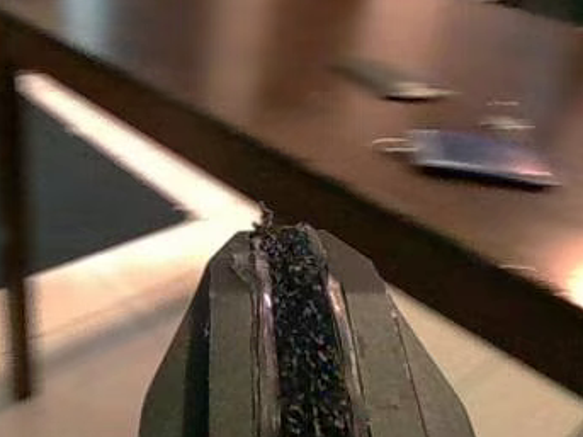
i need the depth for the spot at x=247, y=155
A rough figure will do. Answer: 21 in, roughly.
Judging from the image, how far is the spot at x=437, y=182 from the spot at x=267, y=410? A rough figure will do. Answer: It comes to 16 in.
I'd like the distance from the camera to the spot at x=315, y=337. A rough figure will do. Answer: The spot at x=315, y=337 sits about 3 in away.
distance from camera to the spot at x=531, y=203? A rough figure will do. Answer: The depth is 18 in.
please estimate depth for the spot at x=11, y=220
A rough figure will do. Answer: Approximately 37 in.
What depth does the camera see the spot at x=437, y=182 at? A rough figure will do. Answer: About 18 in from the camera.
